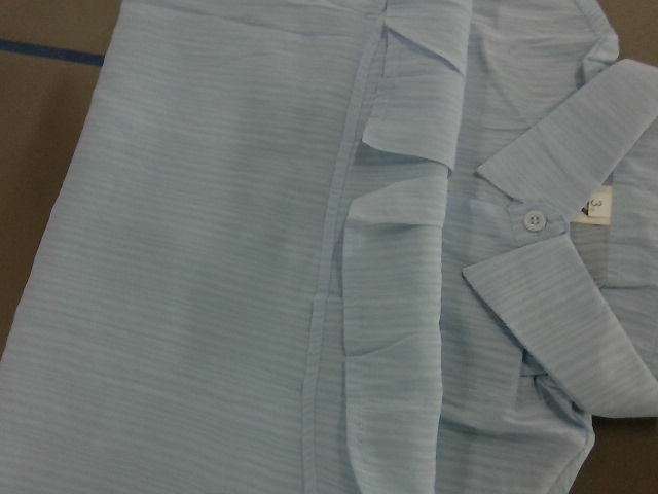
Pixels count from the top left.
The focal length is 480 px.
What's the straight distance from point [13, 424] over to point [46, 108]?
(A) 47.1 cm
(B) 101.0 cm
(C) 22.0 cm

(C)

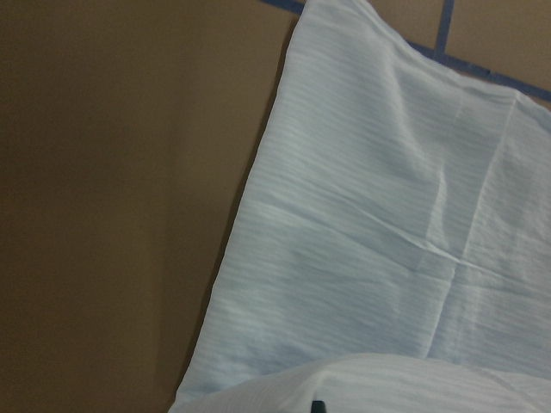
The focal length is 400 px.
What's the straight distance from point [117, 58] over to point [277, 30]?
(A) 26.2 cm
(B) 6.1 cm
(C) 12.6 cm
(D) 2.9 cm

(C)

